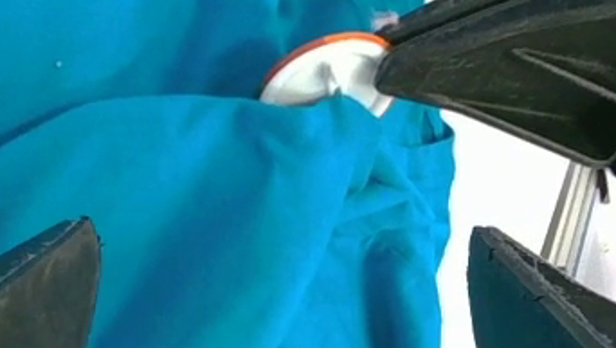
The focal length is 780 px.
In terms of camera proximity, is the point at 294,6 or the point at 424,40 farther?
the point at 294,6

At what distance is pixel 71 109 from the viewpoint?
19.0 cm

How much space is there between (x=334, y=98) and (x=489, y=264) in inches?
3.74

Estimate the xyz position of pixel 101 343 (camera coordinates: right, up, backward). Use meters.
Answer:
(-0.050, -0.041, -0.189)

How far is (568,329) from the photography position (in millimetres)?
93

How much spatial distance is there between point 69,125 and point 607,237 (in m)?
0.779

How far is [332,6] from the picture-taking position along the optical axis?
11.83 inches

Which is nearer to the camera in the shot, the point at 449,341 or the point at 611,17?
the point at 611,17

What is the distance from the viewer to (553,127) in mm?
233

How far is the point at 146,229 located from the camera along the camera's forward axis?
198mm

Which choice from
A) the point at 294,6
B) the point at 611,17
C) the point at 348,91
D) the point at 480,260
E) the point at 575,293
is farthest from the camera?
the point at 294,6

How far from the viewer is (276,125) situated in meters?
0.214

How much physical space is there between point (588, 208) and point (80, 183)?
2.206 feet

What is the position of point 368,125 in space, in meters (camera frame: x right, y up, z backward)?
(0.018, 0.014, -0.229)

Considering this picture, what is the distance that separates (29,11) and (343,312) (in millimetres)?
179

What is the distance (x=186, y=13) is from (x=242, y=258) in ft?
0.250

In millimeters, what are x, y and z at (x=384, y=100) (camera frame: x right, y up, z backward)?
(22, 21, -223)

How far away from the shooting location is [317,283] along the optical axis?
295 millimetres

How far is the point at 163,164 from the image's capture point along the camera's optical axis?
200 millimetres

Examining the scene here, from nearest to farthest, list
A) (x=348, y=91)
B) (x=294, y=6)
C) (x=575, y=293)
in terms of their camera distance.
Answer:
(x=575, y=293), (x=348, y=91), (x=294, y=6)

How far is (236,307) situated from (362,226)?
0.121m

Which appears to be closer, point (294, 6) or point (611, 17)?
point (611, 17)

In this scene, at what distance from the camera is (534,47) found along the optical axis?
0.209 m
